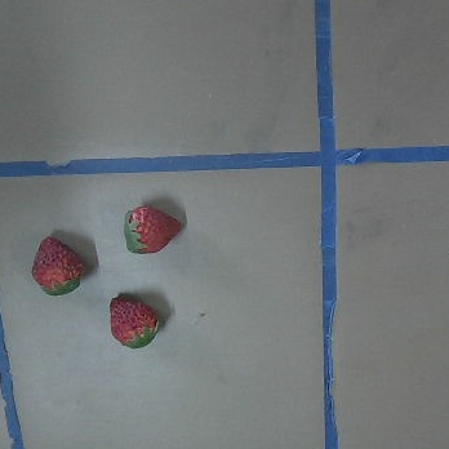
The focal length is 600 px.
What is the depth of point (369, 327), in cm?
43.3
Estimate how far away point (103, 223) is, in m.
0.414
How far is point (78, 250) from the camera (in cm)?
42.0
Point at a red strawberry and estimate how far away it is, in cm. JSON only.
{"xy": [57, 266], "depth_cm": 39.4}
